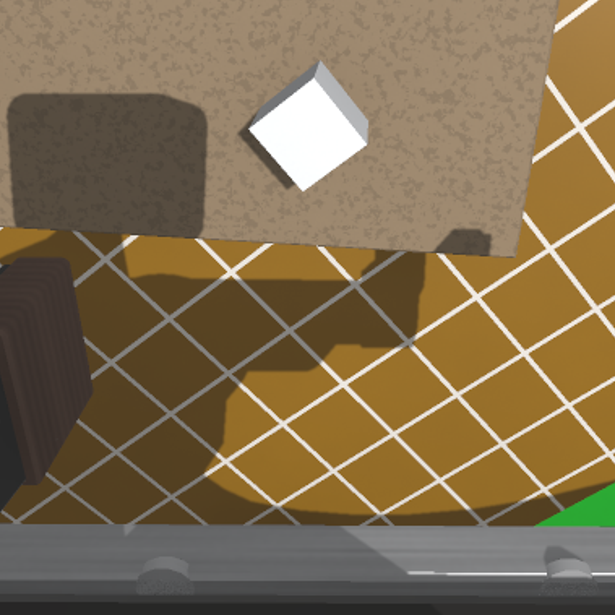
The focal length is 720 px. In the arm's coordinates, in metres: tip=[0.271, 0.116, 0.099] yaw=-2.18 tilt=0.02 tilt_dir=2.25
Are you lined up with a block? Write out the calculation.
Block: at (310, 127)
Where the gripper would land: (373, 158)
Error right in the picture ~ -0.015 m
Error up in the picture ~ 0.014 m
Picture right, in the arm's axes = (cos(yaw), sin(yaw)) = (cos(-2.18), sin(-2.18)) = (-0.572, -0.820)
Picture up, in the arm's axes = (-sin(yaw), cos(yaw)) = (0.820, -0.572)
Move = error right * picture right + error up * picture up = -0.015 * (-0.572, -0.820) + 0.014 * (0.820, -0.572) = (0.020, 0.004) m
Target = tip + move = (0.271, 0.116) + (0.020, 0.004) = (0.291, 0.120) m
Length of the move = sqrt(0.020**2 + 0.004**2) = 0.02040 m
Lined up (within 0.02 m)? 0.02040 >= 0.02, so no
